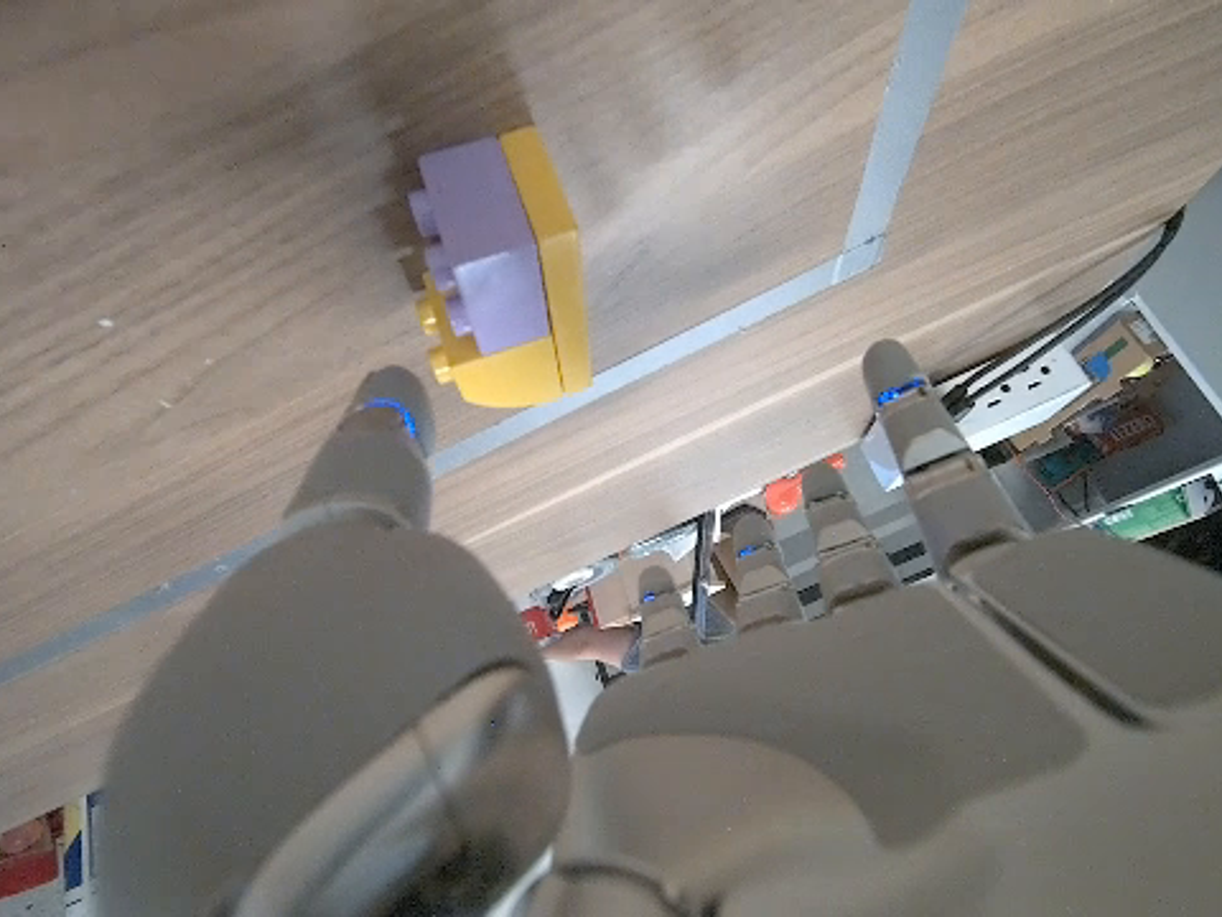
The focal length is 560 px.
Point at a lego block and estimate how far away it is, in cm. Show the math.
Pixel: (469, 212)
Opposite edges: (429, 264), (530, 230)
Apparent size = √((530 − 429)² + (264 − 230)²) = 107 px
Real size ≈ 2.4 cm
Depth = focal length × real size ÷ apparent size = 560 × 2.4 ÷ 107 = 12.6 cm
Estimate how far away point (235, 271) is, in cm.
13.7
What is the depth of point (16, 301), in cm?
12.4
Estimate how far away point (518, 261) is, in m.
0.12
